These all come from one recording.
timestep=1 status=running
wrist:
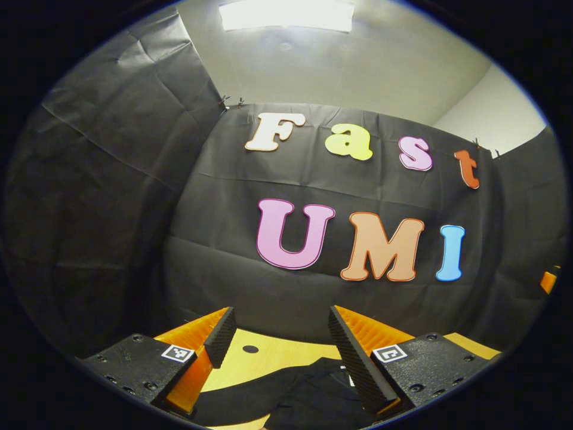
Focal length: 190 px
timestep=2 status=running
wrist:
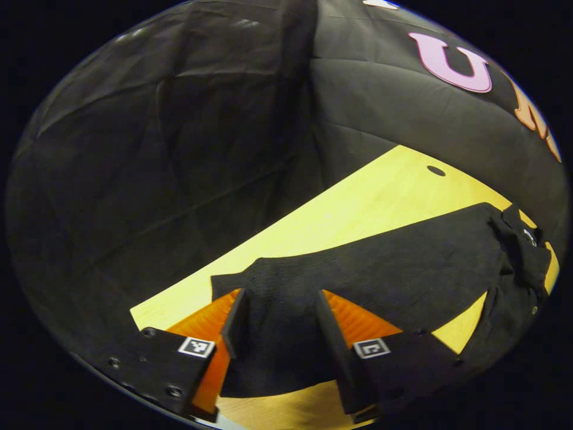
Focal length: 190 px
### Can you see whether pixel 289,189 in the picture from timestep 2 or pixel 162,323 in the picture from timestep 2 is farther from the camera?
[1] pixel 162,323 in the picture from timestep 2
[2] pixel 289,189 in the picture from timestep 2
[2]

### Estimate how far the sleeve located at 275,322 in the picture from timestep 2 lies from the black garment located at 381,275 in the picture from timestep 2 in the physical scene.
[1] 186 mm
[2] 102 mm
[2]

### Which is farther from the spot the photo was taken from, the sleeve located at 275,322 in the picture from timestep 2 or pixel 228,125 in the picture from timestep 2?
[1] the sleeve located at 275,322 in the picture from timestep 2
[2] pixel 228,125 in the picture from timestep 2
[2]

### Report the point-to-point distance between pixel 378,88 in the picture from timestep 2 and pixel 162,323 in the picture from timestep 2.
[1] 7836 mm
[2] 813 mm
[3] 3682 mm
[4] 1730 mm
[2]

